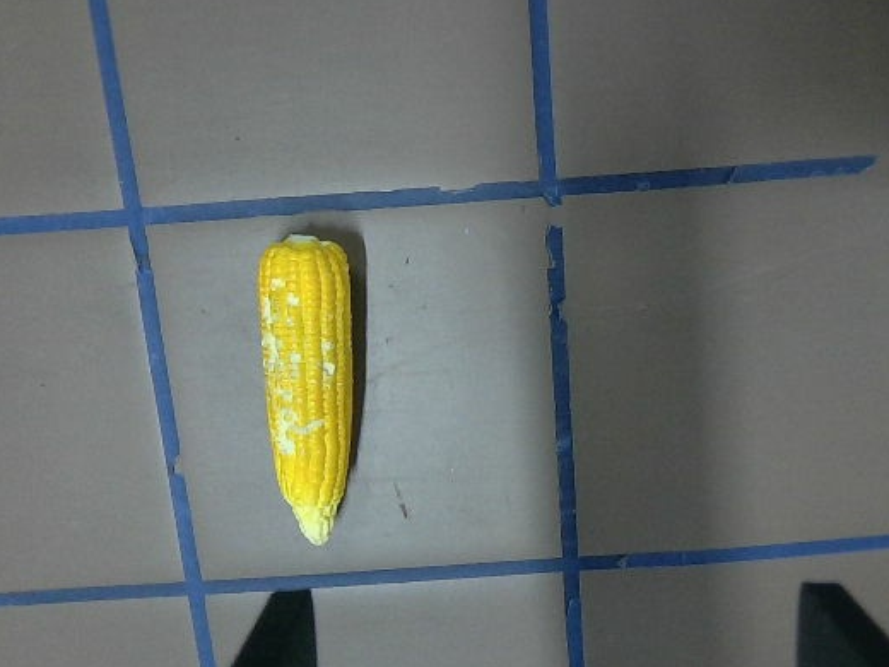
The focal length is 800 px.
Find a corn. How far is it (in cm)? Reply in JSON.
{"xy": [303, 271], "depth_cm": 41.7}
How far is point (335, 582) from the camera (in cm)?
50.2
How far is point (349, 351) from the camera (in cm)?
44.8
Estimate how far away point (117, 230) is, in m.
0.448
